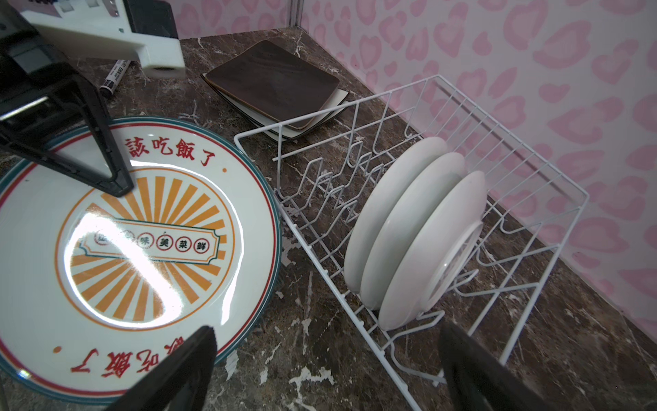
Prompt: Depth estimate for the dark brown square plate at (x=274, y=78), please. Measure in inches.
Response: 18.2 in

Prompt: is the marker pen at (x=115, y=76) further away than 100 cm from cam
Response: no

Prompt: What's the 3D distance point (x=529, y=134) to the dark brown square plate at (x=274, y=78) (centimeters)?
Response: 51.0 cm

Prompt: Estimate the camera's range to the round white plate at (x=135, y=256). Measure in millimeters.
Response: 187 mm

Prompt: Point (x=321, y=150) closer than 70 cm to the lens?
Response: yes

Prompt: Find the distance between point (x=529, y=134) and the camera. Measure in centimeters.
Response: 44.1 cm

